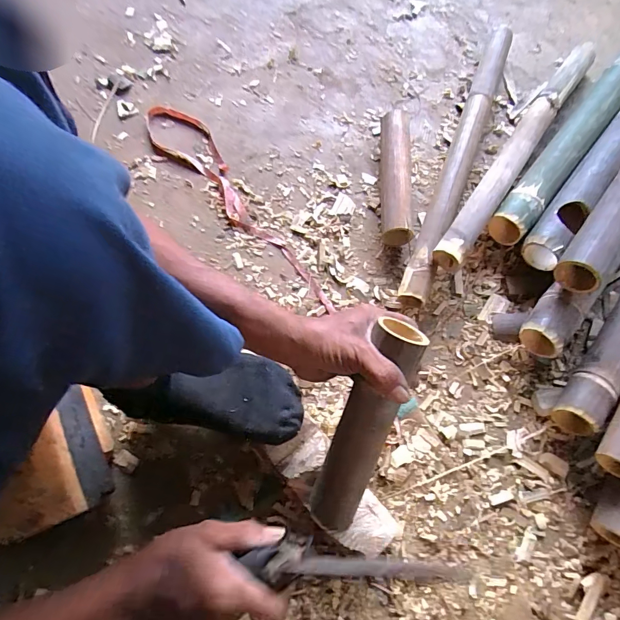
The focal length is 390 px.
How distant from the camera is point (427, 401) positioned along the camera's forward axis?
22.06 inches

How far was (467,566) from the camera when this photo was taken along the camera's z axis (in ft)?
1.58

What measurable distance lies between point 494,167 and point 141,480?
703 mm

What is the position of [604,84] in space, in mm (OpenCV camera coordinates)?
(553, -424, 676)

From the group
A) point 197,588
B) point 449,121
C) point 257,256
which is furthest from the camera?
point 449,121

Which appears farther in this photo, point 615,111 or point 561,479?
point 615,111

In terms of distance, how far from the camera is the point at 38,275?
0.538 feet

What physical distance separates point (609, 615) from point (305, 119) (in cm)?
88.4

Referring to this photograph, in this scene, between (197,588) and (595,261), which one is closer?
(197,588)

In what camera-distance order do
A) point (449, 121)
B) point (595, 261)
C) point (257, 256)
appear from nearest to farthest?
point (595, 261), point (257, 256), point (449, 121)

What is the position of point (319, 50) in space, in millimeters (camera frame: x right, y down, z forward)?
(25, -522, 788)

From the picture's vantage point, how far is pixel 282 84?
0.76 metres

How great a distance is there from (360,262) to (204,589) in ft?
1.54

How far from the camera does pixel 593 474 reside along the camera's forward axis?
0.51 metres

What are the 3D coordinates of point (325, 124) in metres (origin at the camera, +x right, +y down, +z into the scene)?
(0.034, -0.344, 0.724)

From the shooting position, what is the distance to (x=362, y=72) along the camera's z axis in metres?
0.77

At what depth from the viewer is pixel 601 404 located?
476 mm

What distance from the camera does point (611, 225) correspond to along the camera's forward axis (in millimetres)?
496

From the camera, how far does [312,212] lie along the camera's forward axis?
0.67 meters

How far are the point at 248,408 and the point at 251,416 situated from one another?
0.034ft

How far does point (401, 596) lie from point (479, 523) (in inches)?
5.30

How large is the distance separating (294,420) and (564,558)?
0.41 metres

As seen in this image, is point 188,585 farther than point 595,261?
No
